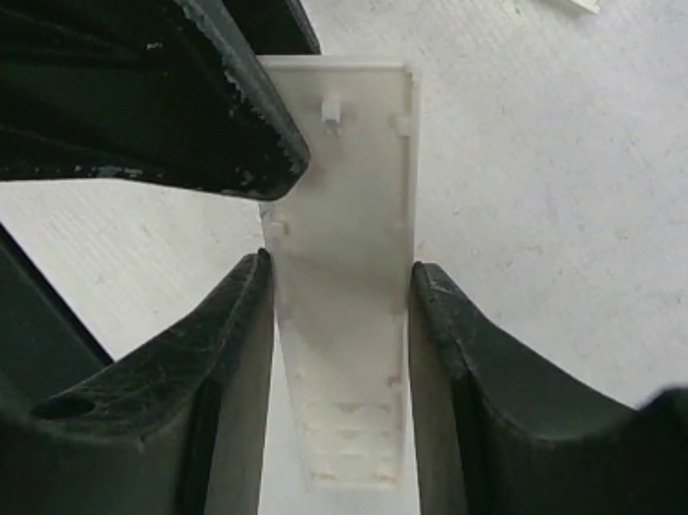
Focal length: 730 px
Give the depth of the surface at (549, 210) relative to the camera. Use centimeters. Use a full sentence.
The surface at (549, 210) appears at a camera distance of 26.6 cm.
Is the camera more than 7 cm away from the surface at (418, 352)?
yes
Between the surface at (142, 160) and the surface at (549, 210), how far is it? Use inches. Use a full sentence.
The surface at (549, 210) and the surface at (142, 160) sit about 7.6 in from each other.
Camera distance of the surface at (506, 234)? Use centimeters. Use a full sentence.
The surface at (506, 234) is at a depth of 27.0 cm.
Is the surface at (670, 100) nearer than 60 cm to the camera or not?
yes
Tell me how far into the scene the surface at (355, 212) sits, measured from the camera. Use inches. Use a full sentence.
In camera coordinates, the surface at (355, 212) has a depth of 5.1 in.
